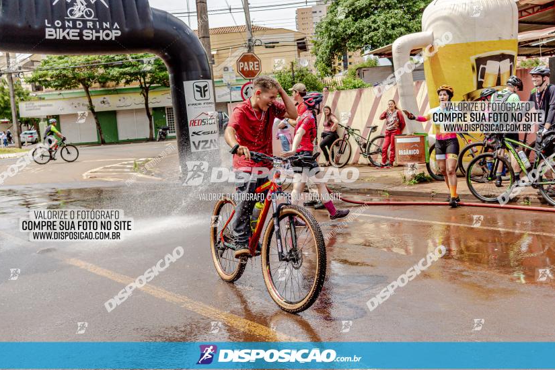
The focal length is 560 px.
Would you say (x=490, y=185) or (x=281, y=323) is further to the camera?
(x=490, y=185)

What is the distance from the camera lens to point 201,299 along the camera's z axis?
17.1ft

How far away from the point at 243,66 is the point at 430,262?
1125cm

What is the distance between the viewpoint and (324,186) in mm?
8405

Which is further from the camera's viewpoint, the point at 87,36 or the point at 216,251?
the point at 87,36

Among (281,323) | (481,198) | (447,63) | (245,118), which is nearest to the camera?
(281,323)

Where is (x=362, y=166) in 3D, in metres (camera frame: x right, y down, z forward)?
(2.39, -0.52, 15.68)

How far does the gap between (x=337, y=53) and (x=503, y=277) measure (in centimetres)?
3816

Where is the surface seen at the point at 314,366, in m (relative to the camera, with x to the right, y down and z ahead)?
(0.25, 1.21, 3.71)

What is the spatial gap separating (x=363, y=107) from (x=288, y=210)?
11576mm

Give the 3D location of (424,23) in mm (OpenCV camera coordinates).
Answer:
(3330, -3674, 12654)

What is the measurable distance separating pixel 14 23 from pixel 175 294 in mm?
9667

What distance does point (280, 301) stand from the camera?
4806 mm

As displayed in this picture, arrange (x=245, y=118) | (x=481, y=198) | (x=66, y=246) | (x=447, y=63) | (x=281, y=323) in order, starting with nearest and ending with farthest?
1. (x=281, y=323)
2. (x=245, y=118)
3. (x=66, y=246)
4. (x=481, y=198)
5. (x=447, y=63)

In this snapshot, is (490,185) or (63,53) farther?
(63,53)

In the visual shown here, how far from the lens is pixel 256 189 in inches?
209

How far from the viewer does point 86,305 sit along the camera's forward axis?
17.1 ft

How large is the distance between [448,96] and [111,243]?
578 centimetres

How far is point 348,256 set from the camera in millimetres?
6473

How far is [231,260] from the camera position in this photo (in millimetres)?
5834

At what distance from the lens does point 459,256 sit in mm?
6189

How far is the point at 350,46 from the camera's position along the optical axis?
39521mm

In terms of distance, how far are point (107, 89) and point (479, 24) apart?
143 ft
